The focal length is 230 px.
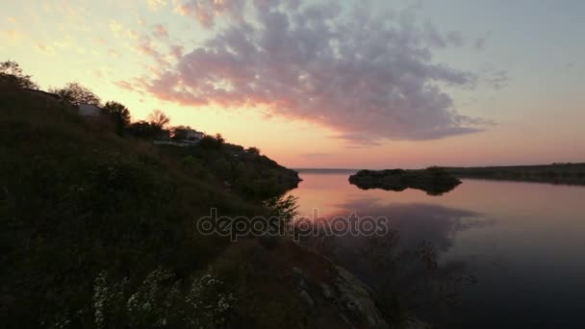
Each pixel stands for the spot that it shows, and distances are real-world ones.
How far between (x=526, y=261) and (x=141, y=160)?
26.2 metres

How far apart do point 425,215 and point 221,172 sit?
30428mm

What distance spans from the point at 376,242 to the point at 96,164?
1568 centimetres

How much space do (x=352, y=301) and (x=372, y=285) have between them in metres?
5.00

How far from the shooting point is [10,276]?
16.6 ft

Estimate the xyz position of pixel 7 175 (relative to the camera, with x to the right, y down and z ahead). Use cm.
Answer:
(-953, 37, 765)

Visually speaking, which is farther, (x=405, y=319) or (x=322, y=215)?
(x=322, y=215)

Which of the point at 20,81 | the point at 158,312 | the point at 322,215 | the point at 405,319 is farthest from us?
the point at 322,215

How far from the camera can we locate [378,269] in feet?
46.2

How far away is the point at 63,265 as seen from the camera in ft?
18.4

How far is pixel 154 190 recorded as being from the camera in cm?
1023

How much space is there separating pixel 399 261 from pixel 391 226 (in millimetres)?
10486

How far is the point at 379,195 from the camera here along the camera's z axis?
53156 mm

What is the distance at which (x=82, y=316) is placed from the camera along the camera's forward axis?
4.32m

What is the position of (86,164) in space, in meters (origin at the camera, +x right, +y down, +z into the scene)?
(-8.37, 0.02, 9.30)

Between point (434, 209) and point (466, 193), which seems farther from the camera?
point (466, 193)

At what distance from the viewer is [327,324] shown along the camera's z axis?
6.86m

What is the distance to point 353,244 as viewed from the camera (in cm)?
1800

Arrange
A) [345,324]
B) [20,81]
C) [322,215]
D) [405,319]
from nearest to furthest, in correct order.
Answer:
[345,324], [405,319], [20,81], [322,215]

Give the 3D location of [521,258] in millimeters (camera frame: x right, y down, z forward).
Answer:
(16193, 6620, 16172)

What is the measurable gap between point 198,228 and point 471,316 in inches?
501

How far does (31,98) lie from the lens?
13.8 metres

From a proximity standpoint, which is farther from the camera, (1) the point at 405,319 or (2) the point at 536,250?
(2) the point at 536,250
